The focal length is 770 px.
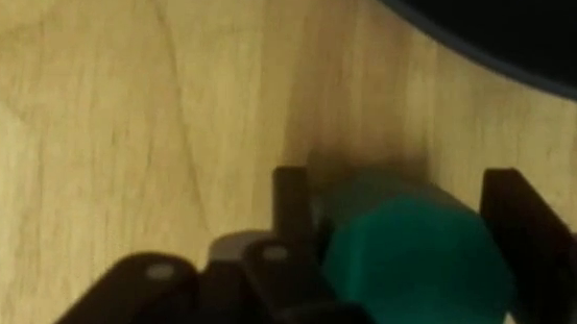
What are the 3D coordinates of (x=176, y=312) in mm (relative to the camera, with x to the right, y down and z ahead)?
(-16, 22, 112)

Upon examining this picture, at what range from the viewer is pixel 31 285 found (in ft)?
0.631

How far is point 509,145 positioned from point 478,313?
0.057m

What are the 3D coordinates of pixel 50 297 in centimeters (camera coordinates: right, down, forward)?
(-6.0, 3.4, 19.3)

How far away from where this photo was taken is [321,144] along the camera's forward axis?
18.9 centimetres

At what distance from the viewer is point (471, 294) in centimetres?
14.7

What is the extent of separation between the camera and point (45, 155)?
187mm

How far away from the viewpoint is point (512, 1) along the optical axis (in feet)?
0.521

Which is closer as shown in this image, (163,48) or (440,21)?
(440,21)

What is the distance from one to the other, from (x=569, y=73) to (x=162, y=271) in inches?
2.82

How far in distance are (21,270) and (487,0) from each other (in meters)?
0.129

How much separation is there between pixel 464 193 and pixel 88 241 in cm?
9.4

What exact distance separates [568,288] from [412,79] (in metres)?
0.073

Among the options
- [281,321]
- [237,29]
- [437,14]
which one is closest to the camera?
[281,321]

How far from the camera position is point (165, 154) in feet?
0.617

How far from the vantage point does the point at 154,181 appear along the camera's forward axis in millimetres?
189

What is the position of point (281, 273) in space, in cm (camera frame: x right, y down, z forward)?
(-0.1, 1.7, 12.0)

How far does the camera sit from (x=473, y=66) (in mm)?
187

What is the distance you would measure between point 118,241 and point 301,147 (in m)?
0.051

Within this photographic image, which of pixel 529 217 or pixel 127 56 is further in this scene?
pixel 127 56

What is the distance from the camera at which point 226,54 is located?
0.606ft

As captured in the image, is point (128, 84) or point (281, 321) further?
point (128, 84)

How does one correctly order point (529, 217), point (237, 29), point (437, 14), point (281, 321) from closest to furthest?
point (281, 321)
point (437, 14)
point (529, 217)
point (237, 29)
